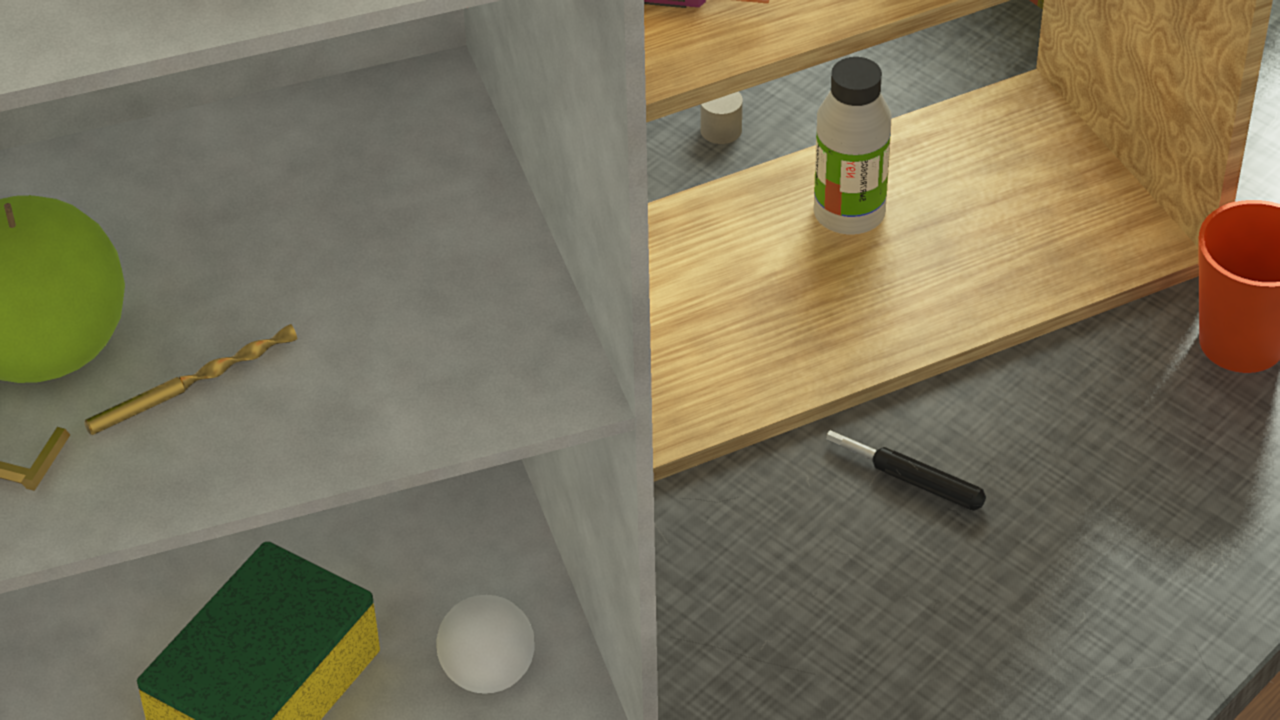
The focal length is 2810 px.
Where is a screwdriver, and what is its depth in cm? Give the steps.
Location: (916, 473)
Endpoints: (827, 435), (984, 502)
Size in pixels = sqrt((984 - 827)**2 + (502 - 435)**2) = 171 px
Physical size ~ 10.1 cm
Depth = focal length * physical size / size in pixels = 2810 * 10.1 / 171 = 166.0 cm
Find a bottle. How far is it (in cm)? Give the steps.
Location: (852, 149)
Endpoints: (816, 143), (889, 147)
Size in pixels = sqrt((889 - 816)**2 + (147 - 143)**2) = 73 px
Physical size ~ 4.4 cm
Depth = focal length * physical size / size in pixels = 2810 * 4.4 / 73 = 169.4 cm
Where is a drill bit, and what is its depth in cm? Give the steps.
Location: (183, 383)
Endpoints: (86, 428), (294, 331)
Size in pixels = sqrt((294 - 86)**2 + (428 - 331)**2) = 230 px
Physical size ~ 8.8 cm
Depth = focal length * physical size / size in pixels = 2810 * 8.8 / 230 = 107.5 cm
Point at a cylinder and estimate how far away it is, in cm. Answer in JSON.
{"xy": [722, 119], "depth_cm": 179.9}
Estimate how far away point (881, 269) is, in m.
1.715
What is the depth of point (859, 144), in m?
1.683
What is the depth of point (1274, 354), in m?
1.659
